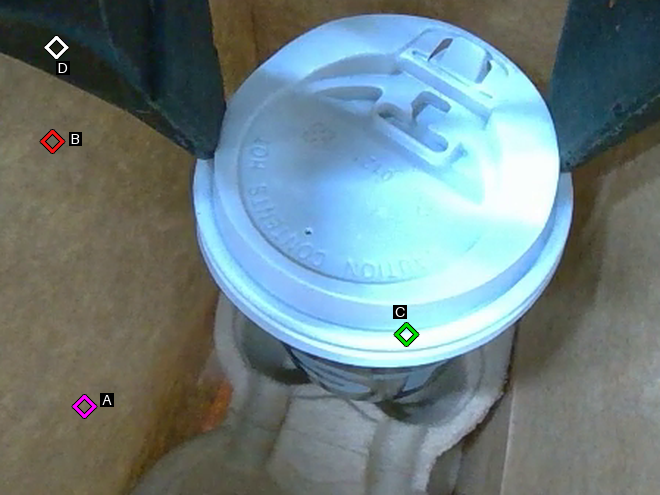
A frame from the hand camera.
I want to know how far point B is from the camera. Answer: 14.7 cm.
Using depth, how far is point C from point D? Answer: 8.1 cm.
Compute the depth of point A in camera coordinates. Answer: 18.1 cm.
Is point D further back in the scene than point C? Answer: No.
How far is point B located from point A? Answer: 7.7 cm.
